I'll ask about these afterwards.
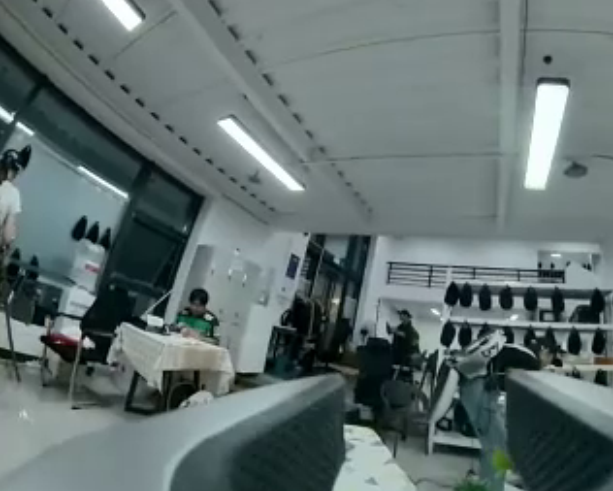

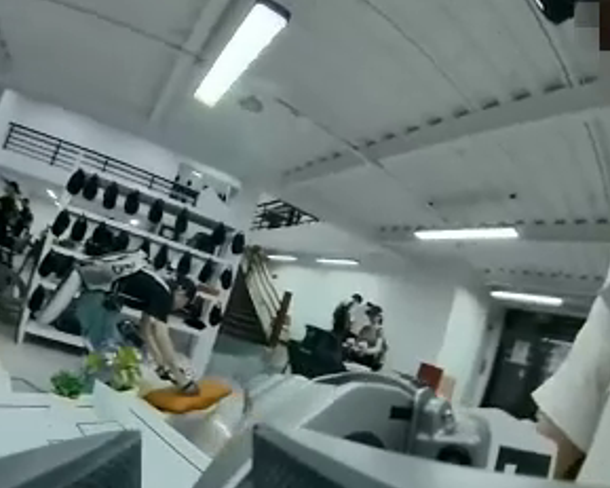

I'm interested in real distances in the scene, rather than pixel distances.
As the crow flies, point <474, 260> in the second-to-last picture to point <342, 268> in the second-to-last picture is 7.2 ft.
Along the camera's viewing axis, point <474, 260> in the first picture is 13.7 ft out.
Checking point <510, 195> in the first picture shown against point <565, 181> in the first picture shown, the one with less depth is point <565, 181> in the first picture shown.
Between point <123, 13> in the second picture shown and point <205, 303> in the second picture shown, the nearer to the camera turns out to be point <123, 13> in the second picture shown.
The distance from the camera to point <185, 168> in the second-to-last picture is 13.2 ft.
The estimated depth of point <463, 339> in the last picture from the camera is 18.3 ft.
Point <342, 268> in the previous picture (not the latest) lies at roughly 16.0 ft from the camera.
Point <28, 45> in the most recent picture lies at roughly 6.9 ft from the camera.
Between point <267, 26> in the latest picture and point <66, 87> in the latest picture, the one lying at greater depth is point <66, 87> in the latest picture.
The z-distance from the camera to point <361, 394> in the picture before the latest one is 10.1 ft.
